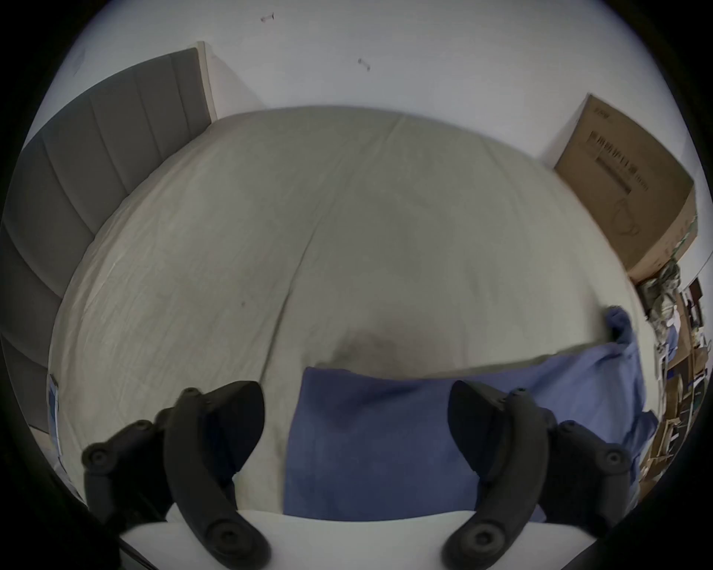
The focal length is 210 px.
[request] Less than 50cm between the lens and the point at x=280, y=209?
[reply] yes
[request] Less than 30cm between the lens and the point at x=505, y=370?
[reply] yes
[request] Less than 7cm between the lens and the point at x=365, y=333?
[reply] no
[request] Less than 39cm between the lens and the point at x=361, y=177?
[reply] yes
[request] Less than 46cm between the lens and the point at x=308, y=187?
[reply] yes
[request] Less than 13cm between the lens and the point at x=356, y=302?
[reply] no
